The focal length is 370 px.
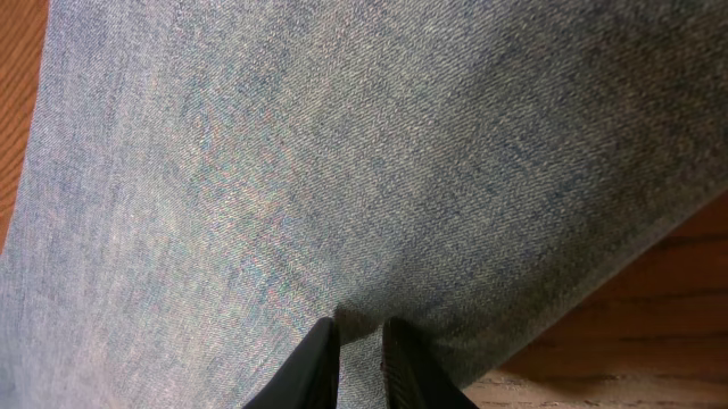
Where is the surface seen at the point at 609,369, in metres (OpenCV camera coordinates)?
(0.051, 0.034, 0.074)

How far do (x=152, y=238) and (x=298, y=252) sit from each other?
7.0 centimetres

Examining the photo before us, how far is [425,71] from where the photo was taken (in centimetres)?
7.2

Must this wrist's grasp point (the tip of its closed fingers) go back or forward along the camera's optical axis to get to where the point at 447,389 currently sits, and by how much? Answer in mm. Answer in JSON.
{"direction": "back", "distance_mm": 36}

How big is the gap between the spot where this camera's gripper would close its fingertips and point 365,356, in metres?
0.005

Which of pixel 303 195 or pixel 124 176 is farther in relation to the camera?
pixel 124 176

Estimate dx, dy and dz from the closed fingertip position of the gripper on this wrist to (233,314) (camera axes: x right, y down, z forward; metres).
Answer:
(-0.041, 0.002, 0.026)

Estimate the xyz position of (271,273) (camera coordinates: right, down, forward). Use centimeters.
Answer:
(-2.6, 2.0, 10.6)

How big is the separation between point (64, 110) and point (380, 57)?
0.142 m

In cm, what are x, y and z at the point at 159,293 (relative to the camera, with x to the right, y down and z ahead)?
(-7.8, 3.6, 14.3)

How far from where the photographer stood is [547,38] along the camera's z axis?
61mm

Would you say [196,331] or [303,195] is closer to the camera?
[303,195]

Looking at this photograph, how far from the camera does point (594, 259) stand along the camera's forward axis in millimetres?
69

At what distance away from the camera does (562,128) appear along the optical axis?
65 mm

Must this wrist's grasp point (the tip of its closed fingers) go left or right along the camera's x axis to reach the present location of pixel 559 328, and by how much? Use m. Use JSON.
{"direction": "right", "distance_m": 0.041}

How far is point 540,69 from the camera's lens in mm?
63

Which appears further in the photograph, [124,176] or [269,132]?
[124,176]

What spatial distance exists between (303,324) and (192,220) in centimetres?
5.0

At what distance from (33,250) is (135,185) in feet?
0.395

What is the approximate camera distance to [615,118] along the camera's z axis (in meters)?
0.061

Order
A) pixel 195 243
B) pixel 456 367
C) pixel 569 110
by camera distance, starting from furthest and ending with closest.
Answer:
pixel 195 243
pixel 456 367
pixel 569 110

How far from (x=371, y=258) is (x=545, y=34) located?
0.186 ft

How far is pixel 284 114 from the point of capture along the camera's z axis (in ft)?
0.303

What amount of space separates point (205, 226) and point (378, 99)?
0.072 meters

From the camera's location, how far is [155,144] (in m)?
0.120

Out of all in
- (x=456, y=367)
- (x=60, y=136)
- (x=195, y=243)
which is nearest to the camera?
(x=456, y=367)

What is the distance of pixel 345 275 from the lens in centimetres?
9.2
